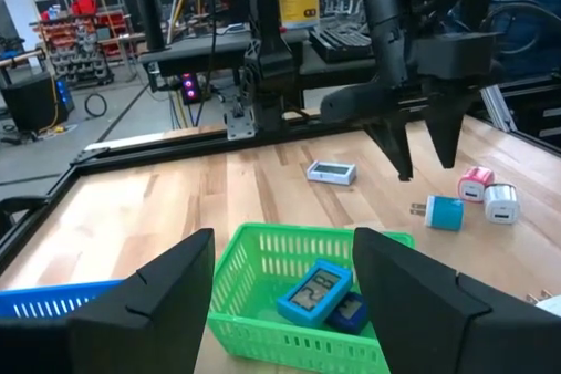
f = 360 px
Adding atmospheric haze in post, where far objects fade toward gray, which of the blue clock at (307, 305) or the red charger cube at (478, 178) would fade more toward gray?
=> the red charger cube
Where would the red charger cube at (478, 178) land, bottom or top, once the image is given a quarter-turn clockwise?
=> bottom
Would a rule saying the gripper must be to the right of the red charger cube at (478, 178), in the camera's view, be satisfied?
=> no
Suppose both were swapped for identical balls at the same spots. Which ball would appear larger, the red charger cube at (478, 178) or the blue clock?
=> the blue clock
